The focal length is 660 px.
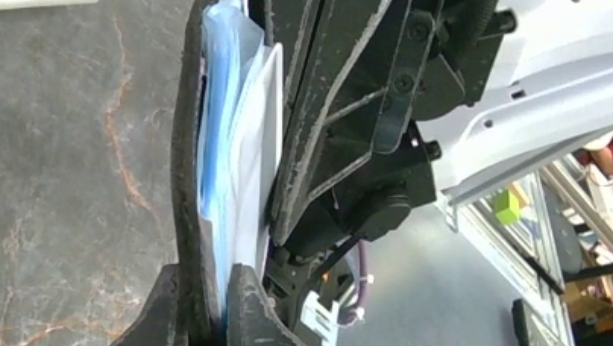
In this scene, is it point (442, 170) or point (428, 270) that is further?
point (428, 270)

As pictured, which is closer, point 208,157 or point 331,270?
point 208,157

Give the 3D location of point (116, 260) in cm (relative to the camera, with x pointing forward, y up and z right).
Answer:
(39.9, -5.5, -12.0)

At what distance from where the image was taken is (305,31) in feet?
0.62

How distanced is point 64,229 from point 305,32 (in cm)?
25.0

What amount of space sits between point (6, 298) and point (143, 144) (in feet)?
0.57

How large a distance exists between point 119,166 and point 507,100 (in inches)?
10.18

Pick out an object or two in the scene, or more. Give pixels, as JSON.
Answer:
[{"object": "greyish-white credit card", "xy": [264, 141]}, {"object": "card holder", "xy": [187, 120]}]

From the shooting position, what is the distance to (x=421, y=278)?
2.317ft

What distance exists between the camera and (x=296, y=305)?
50.9cm

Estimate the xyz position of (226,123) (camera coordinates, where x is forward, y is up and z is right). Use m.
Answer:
(0.125, 0.009, -0.016)

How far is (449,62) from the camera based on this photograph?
0.34 m

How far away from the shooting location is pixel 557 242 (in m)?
1.16

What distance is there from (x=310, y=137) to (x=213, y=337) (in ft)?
0.29

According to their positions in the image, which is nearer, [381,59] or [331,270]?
[381,59]

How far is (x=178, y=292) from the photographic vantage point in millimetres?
115

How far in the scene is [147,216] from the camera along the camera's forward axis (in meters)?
0.44

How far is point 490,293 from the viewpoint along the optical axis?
0.82 metres
